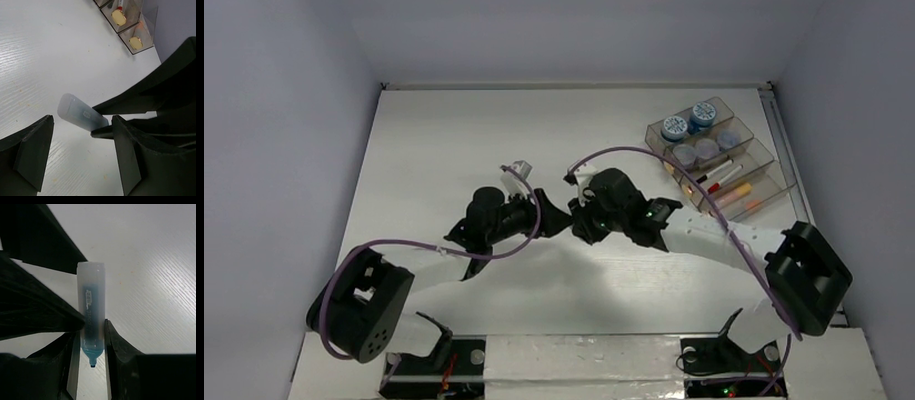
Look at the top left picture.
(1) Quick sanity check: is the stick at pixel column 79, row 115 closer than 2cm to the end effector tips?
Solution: yes
